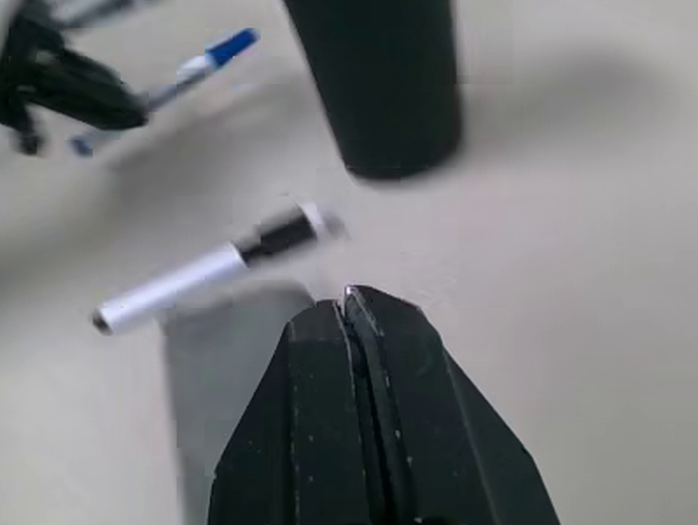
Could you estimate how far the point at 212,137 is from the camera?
39.7 centimetres

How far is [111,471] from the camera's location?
0.783 ft

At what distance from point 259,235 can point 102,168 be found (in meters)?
0.16

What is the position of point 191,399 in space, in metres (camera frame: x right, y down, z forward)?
(-0.049, 0.043, 0.213)

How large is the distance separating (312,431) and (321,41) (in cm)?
24.1

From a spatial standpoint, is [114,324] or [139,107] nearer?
[114,324]

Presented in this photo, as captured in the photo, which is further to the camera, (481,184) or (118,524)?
(481,184)

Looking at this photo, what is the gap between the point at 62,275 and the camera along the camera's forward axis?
1.100 feet

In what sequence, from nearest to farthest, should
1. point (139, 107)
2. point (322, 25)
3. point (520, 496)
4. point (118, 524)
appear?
point (520, 496), point (118, 524), point (322, 25), point (139, 107)

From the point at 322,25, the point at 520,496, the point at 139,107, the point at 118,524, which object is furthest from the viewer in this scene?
the point at 139,107

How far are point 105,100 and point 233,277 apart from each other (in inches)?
5.72

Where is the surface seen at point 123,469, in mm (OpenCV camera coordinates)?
(-80, 73, 238)

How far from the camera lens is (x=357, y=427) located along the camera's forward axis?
0.219 ft

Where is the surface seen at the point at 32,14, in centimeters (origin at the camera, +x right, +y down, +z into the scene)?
(-15.5, -12.2, 32.8)

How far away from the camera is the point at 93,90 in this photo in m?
0.36

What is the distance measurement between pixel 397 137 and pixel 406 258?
0.06m

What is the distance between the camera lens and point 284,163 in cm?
35.6

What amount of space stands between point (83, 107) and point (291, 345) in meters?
0.33

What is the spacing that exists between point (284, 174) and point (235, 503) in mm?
297

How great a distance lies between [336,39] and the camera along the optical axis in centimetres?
27.8

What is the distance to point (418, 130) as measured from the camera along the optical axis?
12.07 inches

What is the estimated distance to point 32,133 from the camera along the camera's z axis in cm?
37.3
